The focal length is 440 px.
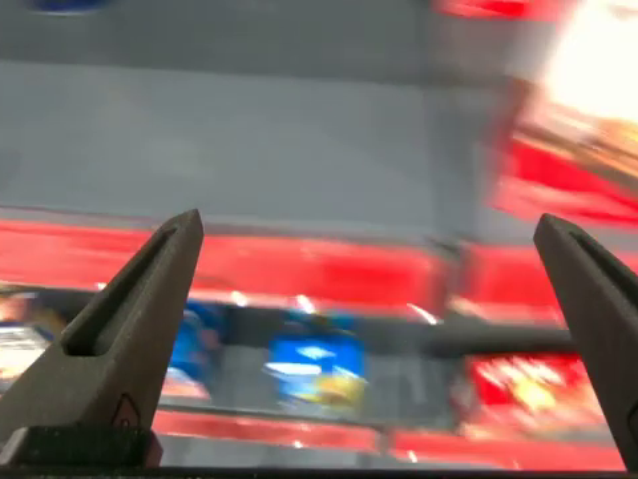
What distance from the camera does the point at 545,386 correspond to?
480mm

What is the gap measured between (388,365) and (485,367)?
152 mm

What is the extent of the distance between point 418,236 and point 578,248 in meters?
0.14

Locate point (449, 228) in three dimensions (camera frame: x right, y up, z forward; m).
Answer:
(0.076, 0.006, 0.248)

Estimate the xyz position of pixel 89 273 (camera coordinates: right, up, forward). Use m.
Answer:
(-0.137, -0.020, 0.265)

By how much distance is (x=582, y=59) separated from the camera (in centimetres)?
16.4

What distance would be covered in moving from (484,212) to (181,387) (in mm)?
459

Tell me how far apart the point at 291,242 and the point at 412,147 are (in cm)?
11.2

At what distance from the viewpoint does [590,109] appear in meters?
0.18

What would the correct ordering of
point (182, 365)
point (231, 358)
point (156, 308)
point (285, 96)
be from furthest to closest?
1. point (231, 358)
2. point (182, 365)
3. point (285, 96)
4. point (156, 308)

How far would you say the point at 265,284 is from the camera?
25.7 cm

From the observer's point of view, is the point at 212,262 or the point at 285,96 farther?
the point at 285,96

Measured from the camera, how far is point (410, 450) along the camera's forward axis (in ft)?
1.89

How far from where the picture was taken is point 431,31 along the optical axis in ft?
1.25

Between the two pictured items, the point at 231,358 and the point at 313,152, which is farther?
the point at 231,358

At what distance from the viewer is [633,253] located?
0.23m

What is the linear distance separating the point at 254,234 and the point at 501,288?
0.14 metres

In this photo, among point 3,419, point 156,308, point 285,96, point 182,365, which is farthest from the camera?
point 182,365

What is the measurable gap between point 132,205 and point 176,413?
42.1 cm

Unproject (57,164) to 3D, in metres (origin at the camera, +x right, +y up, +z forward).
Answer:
(-0.163, 0.047, 0.279)

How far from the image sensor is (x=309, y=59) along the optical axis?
35.1 cm

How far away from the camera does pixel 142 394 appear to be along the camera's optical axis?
0.09 metres

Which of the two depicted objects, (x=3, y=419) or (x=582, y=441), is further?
(x=582, y=441)
